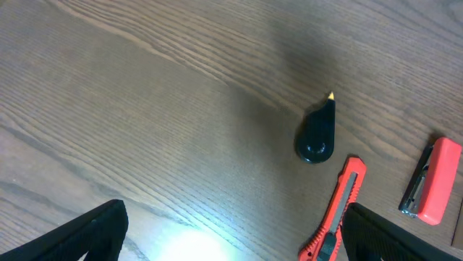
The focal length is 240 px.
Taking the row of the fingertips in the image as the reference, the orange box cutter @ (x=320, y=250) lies below it.
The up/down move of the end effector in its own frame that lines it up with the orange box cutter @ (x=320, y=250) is 17.0 cm down.
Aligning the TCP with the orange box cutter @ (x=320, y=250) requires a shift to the right.
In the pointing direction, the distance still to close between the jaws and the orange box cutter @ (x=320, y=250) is 11.2 cm.
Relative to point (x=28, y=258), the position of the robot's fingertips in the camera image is higher.
